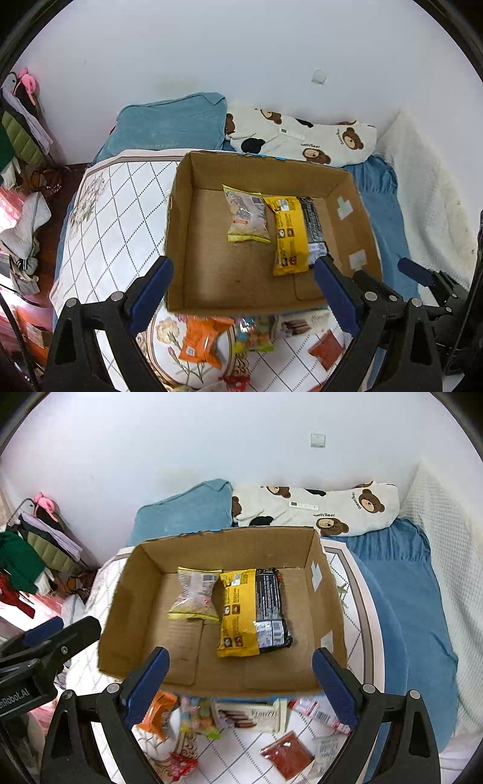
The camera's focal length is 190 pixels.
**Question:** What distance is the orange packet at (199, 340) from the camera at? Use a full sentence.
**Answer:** The orange packet at (199, 340) sits 226 millimeters from the camera.

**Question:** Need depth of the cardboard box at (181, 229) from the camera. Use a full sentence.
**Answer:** The cardboard box at (181, 229) sits 271 millimeters from the camera.

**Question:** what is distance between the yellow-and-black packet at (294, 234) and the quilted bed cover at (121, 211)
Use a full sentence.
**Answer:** A straight line from the yellow-and-black packet at (294, 234) to the quilted bed cover at (121, 211) would be 326 millimeters long.

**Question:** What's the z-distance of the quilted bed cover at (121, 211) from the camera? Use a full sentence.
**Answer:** The distance from the camera to the quilted bed cover at (121, 211) is 309 millimeters.

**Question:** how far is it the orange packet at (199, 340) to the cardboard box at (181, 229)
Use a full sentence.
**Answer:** Measured in 3D, the distance from the orange packet at (199, 340) to the cardboard box at (181, 229) is 181 millimeters.

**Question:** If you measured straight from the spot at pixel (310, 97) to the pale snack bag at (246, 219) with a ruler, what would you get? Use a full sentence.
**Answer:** The segment joining the spot at pixel (310, 97) and the pale snack bag at (246, 219) has a length of 960 millimeters.

